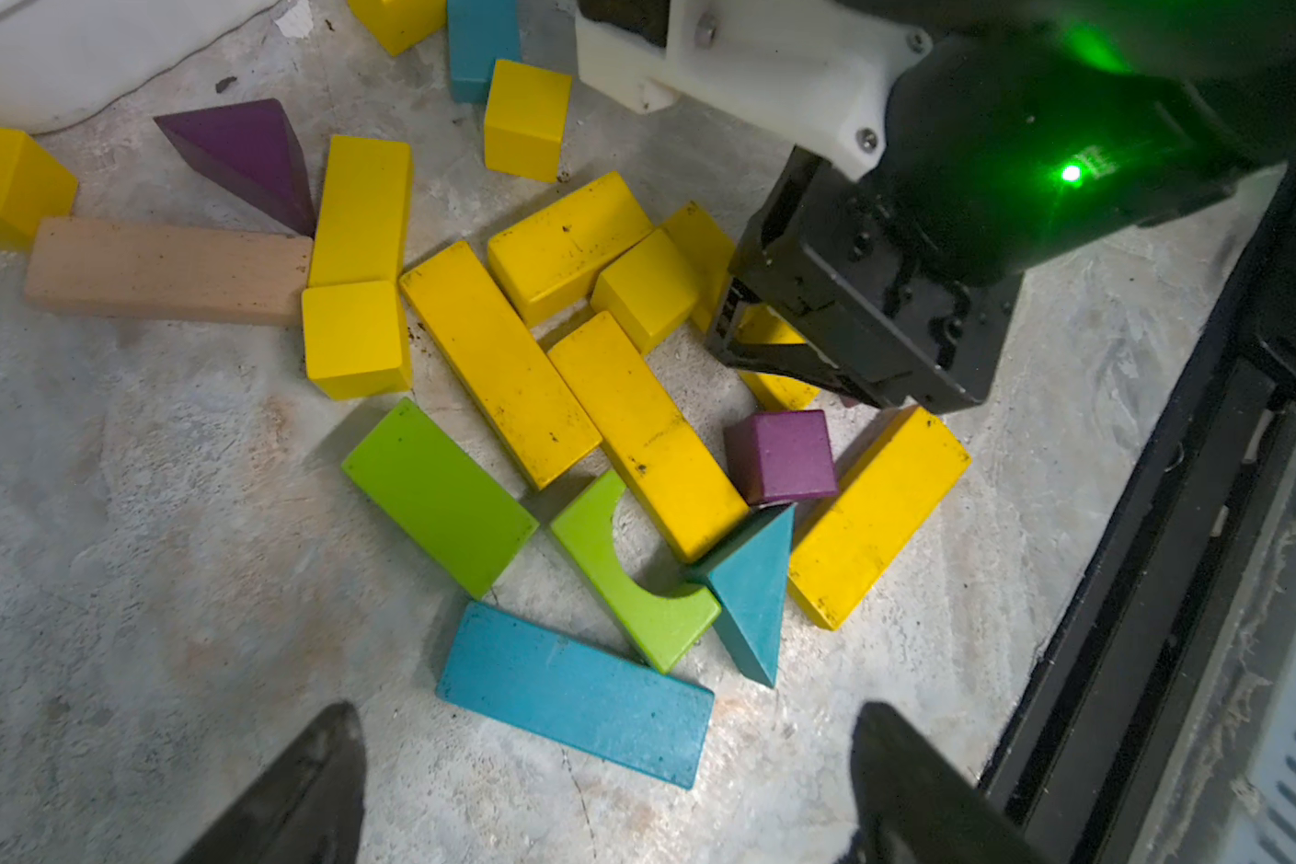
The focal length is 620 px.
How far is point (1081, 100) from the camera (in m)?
0.120
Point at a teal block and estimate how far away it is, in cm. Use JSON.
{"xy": [522, 674], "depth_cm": 20.3}
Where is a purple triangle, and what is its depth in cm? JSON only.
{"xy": [235, 142], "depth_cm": 21.7}
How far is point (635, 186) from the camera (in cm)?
27.0
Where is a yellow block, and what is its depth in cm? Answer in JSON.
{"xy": [658, 452], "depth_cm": 22.7}
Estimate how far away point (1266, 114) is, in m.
0.102
